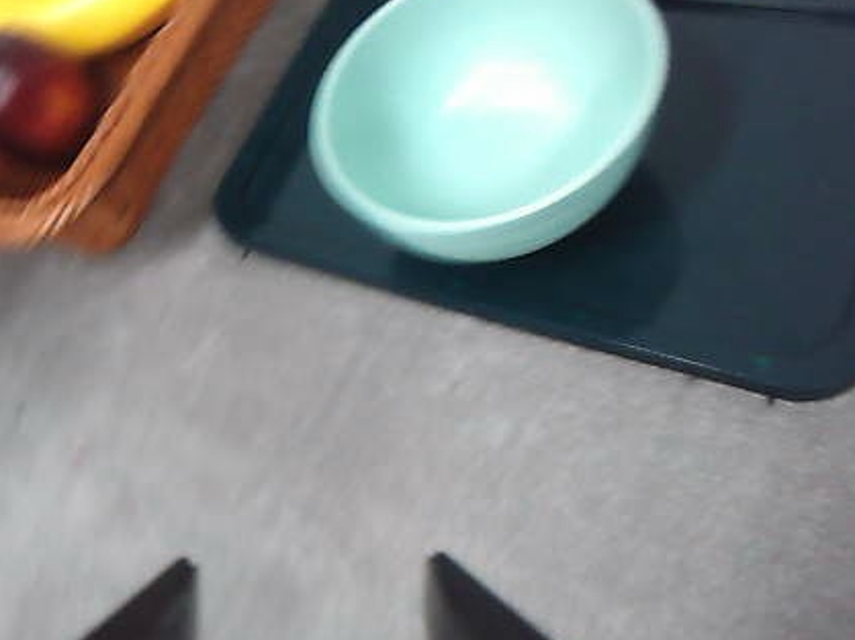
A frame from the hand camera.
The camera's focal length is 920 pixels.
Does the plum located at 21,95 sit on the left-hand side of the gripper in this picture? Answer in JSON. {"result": true}
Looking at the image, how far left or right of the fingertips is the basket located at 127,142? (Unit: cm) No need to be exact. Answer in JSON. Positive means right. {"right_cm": -7}
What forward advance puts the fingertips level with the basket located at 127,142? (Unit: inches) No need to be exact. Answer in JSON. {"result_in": 11}
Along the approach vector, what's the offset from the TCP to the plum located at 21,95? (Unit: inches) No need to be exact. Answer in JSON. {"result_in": 13}
